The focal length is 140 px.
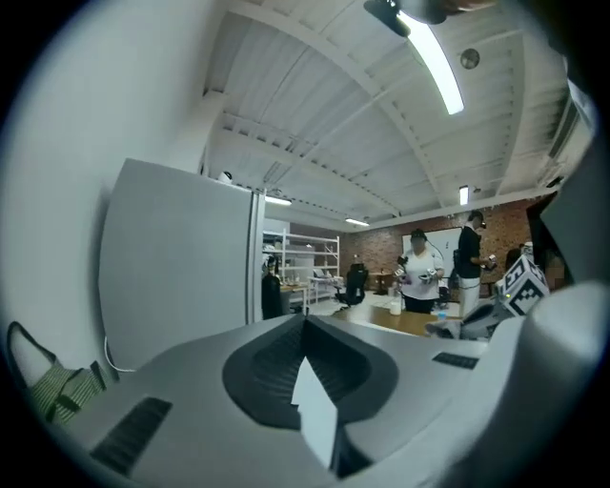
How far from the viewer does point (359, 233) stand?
522.6cm

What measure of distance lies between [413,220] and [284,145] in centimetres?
456.5

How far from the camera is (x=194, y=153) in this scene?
913mm

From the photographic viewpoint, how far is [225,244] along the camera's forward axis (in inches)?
19.55

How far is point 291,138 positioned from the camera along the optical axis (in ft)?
6.12

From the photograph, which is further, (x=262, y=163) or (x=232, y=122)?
(x=262, y=163)

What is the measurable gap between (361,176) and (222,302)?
3.21 meters

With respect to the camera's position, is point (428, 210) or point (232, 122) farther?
point (428, 210)

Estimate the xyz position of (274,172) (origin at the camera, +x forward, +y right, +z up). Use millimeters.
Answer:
(2724, -559, 1375)

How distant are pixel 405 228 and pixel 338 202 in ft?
8.25

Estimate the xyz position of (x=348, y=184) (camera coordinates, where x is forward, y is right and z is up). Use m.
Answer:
(2.962, 1.004, 1.219)

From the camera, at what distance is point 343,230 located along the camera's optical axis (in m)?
5.41

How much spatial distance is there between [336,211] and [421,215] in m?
2.90

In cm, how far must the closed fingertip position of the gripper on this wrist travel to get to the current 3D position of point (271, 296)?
151.6

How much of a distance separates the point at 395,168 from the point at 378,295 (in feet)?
12.70

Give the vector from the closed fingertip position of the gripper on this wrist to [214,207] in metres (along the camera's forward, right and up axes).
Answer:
(0.368, -0.333, 0.174)

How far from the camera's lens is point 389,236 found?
4574mm

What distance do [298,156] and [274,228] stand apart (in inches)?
104.80

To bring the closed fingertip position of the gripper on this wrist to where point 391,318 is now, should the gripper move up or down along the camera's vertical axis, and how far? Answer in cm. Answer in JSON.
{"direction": "down", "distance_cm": 57.7}

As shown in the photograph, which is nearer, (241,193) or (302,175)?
(241,193)

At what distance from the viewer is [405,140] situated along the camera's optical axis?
1.64 meters

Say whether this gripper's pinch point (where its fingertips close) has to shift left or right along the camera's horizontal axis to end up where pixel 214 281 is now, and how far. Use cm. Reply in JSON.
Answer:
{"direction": "left", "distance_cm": 32.0}

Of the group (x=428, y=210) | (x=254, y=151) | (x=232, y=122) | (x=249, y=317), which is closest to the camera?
(x=249, y=317)

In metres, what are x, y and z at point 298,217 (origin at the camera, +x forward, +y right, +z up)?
(4.531, -0.123, 0.704)

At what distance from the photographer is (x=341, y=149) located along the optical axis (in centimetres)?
205.1

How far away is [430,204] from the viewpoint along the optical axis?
12.059 ft

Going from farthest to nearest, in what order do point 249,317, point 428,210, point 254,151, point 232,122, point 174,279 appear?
1. point 428,210
2. point 254,151
3. point 232,122
4. point 249,317
5. point 174,279
